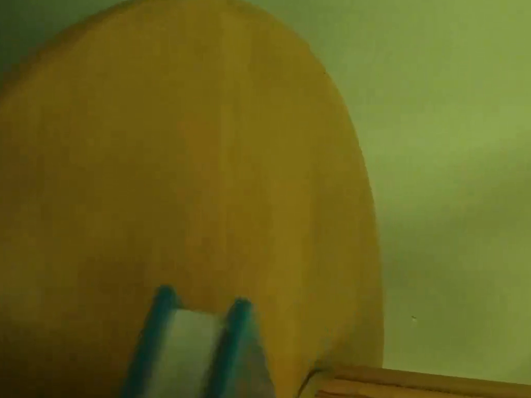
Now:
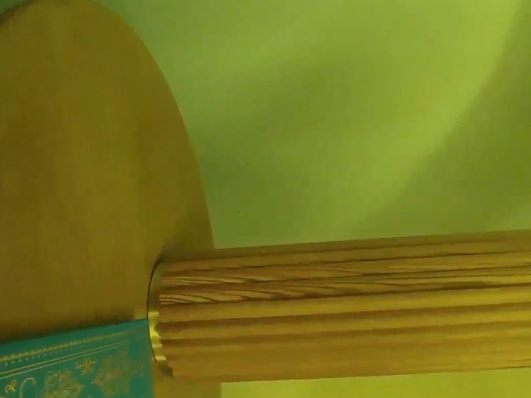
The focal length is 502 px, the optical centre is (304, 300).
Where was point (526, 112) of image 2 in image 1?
out of view
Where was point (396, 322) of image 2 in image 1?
out of view
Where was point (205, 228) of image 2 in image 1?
[376, 340]
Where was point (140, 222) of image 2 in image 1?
[299, 319]
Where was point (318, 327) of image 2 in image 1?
out of view
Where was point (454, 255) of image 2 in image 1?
out of view
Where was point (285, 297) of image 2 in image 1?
out of view
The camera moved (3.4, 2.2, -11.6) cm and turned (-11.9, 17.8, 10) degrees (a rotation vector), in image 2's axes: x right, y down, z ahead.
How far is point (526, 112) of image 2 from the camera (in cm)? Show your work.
In image 1: out of view, so can't triangulate
Estimated depth ≈ 70.0 cm
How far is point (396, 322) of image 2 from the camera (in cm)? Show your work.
In image 1: out of view, so can't triangulate
Estimated depth ≈ 38.7 cm
